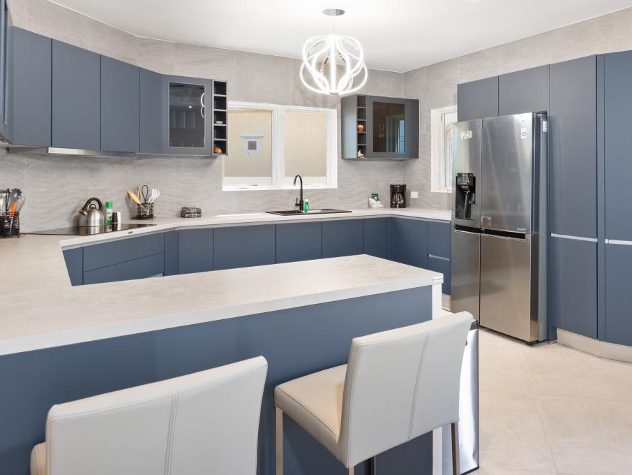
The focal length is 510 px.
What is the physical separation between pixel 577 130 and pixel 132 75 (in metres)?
3.48

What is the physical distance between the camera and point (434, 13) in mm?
3668

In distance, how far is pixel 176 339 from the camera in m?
1.54

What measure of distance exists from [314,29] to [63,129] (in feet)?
6.71

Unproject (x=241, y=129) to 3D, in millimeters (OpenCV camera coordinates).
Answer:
(-750, -1135, 5317)

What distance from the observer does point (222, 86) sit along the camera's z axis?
196 inches

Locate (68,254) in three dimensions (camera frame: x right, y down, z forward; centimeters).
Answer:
(-147, 8, 336)

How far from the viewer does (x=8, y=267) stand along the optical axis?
2414mm

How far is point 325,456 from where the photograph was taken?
72.8 inches

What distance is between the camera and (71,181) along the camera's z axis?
422 centimetres

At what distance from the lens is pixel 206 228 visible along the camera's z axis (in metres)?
4.54

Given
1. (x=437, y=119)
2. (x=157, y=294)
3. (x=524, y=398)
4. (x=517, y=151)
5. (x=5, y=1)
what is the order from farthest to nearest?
(x=437, y=119), (x=517, y=151), (x=524, y=398), (x=5, y=1), (x=157, y=294)

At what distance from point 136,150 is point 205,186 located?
37.7 inches

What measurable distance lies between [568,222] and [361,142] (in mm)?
2491

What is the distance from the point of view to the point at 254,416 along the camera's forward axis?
50.0 inches

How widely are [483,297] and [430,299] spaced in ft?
7.91

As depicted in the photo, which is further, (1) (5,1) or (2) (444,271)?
(2) (444,271)

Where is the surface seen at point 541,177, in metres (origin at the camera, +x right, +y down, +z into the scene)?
(1.71, -0.45, 3.64)

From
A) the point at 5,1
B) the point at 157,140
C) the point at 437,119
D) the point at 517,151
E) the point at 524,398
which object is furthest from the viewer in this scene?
the point at 437,119

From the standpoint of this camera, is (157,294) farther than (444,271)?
No

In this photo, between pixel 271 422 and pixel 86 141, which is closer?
pixel 271 422

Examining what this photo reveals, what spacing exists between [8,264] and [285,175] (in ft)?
11.0

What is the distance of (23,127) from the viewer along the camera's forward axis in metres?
3.20
